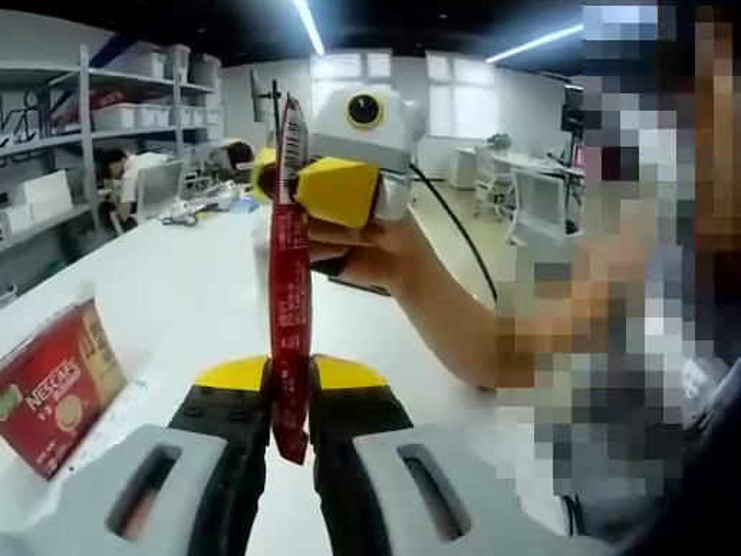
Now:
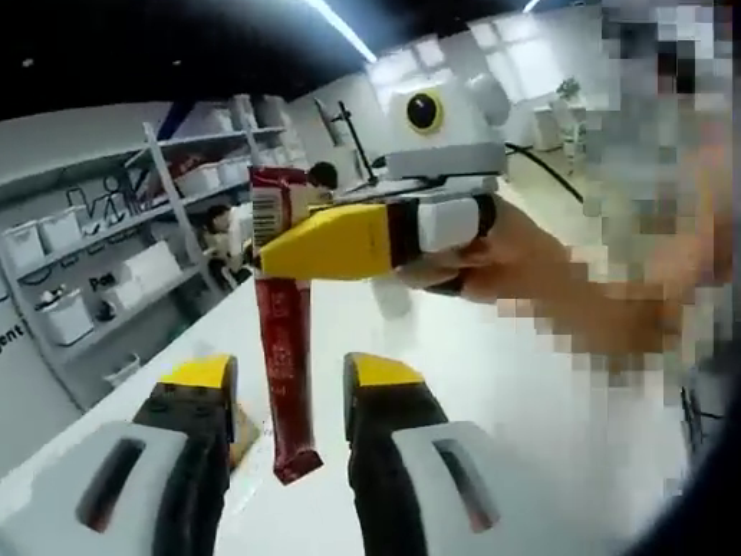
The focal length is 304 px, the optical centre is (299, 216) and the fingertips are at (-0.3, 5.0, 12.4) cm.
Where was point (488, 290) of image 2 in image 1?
[371, 276]
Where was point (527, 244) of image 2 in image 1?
[410, 243]
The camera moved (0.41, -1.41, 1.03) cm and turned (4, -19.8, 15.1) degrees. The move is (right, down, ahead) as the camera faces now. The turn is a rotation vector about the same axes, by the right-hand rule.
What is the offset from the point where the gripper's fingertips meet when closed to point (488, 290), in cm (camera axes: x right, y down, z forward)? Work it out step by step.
Same point in image 1: (371, 276)
Lens distortion: too large to triangulate
Depth by eye ~ 17.5 cm
Right of the camera ~ 13.0 cm
Down from the camera ~ 5.1 cm
Offset = (right, down, depth) - fingertips = (13.0, 5.1, 17.5) - (-0.3, 5.0, 12.4) = (13.3, 0.1, 5.1) cm
Between the fingers? no
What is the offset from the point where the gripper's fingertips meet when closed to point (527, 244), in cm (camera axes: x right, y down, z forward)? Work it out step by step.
Same point in image 1: (410, 243)
Lens distortion: too large to triangulate
Depth by eye ~ 14.8 cm
Right of the camera ~ 14.1 cm
Down from the camera ~ 1.8 cm
Offset = (right, down, depth) - fingertips = (14.1, 1.8, 14.8) - (-0.3, 5.0, 12.4) = (14.4, -3.2, 2.4) cm
Between the fingers? no
